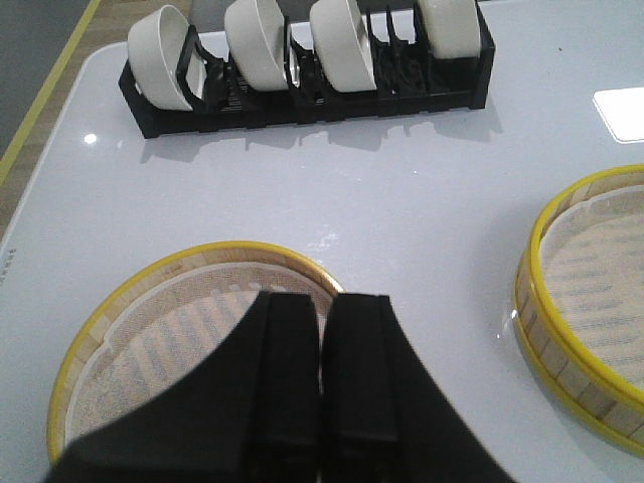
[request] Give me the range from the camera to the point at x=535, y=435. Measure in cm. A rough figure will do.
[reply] 34 centimetres
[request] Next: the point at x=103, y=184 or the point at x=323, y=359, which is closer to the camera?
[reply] the point at x=323, y=359
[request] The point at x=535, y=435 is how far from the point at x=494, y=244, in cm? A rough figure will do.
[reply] 16 centimetres
